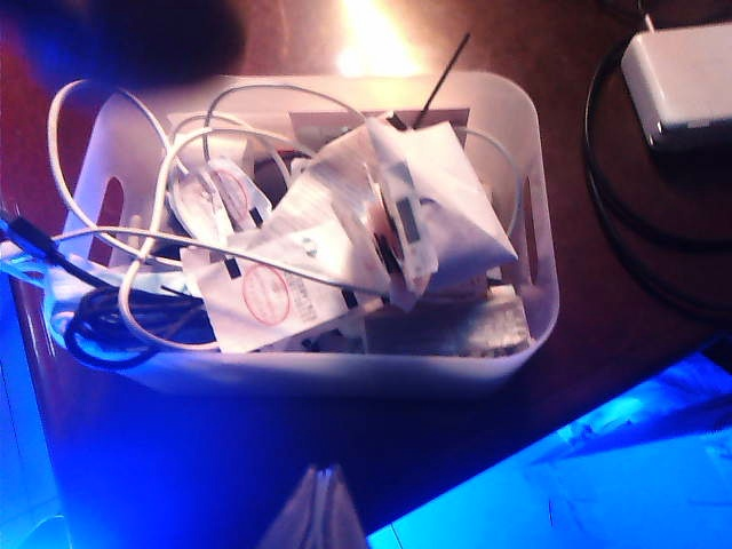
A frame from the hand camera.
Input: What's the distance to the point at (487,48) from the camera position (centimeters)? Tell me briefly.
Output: The camera is 38.7 cm from the point at (487,48).
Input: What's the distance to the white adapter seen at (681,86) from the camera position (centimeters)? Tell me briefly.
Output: The camera is 32.7 cm from the white adapter seen at (681,86).
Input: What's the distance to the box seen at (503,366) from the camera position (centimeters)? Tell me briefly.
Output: The camera is 22.0 cm from the box seen at (503,366).
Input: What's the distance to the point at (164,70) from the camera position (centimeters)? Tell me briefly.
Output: The camera is 39.3 cm from the point at (164,70).
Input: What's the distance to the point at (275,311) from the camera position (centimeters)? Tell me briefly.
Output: The camera is 24.1 cm from the point at (275,311).
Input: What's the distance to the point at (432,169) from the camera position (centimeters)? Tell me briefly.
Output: The camera is 23.5 cm from the point at (432,169).
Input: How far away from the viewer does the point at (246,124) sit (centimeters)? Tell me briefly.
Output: Estimated at 29.7 cm.
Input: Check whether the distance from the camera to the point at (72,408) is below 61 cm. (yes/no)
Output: Yes.
